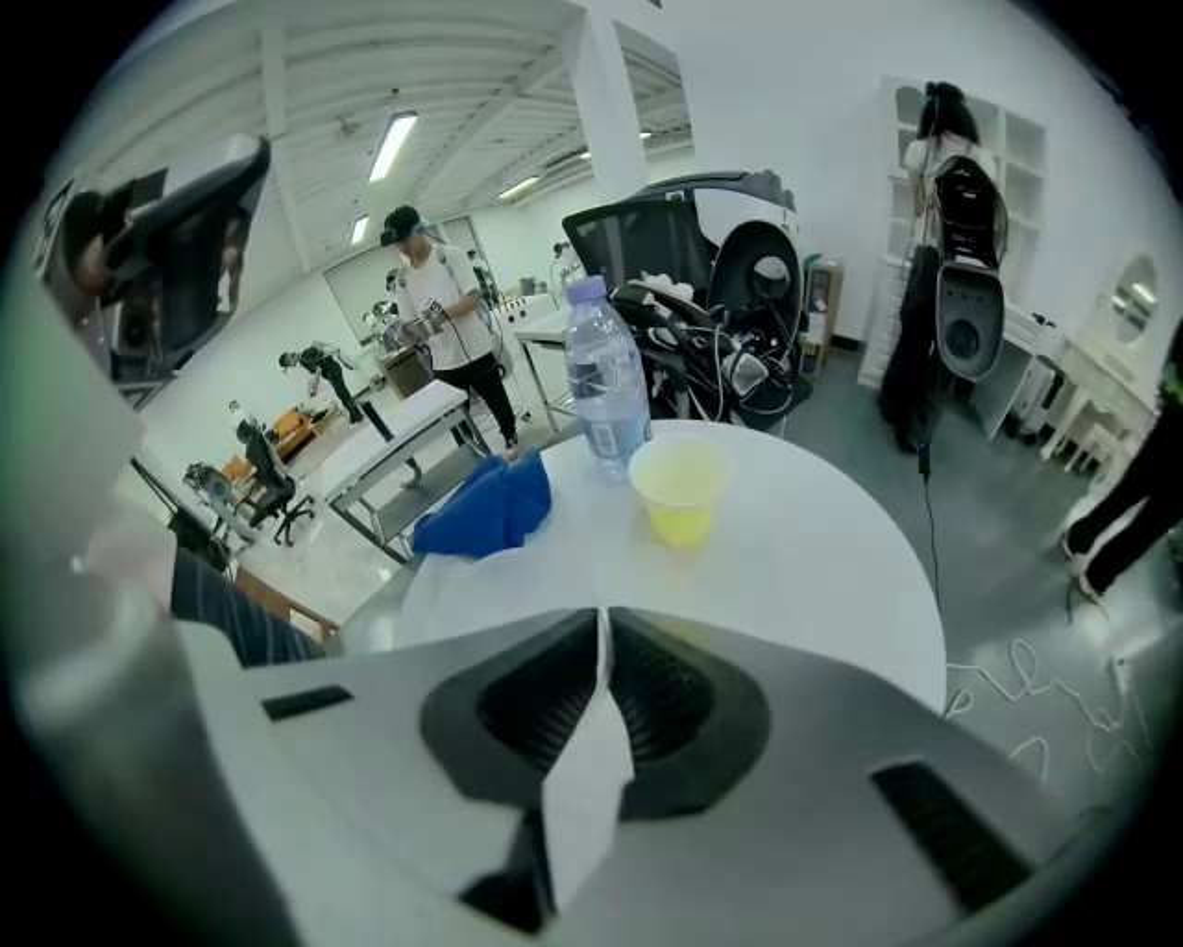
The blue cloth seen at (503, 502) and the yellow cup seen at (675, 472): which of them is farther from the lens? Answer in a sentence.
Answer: From the camera's viewpoint, the farther of the blue cloth seen at (503, 502) and the yellow cup seen at (675, 472) is the blue cloth.
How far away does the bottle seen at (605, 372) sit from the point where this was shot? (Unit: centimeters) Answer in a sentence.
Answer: The bottle seen at (605, 372) has a depth from the camera of 21.4cm.
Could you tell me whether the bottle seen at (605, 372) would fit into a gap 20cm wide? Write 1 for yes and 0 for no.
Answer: 1
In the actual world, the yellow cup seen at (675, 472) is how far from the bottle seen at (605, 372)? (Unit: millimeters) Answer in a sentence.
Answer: As the crow flies, the yellow cup seen at (675, 472) to the bottle seen at (605, 372) is 96mm.
